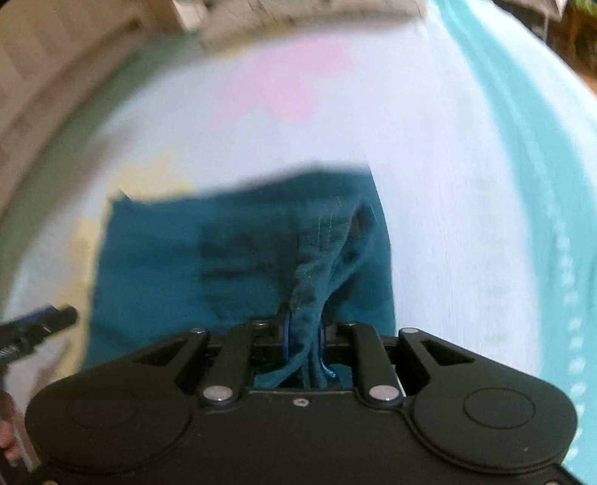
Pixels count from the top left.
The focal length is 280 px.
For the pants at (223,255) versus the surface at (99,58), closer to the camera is the pants at (223,255).
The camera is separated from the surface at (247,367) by 7 centimeters.
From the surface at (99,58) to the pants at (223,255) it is 107 centimeters.
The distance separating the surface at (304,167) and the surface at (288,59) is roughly 29 centimeters.
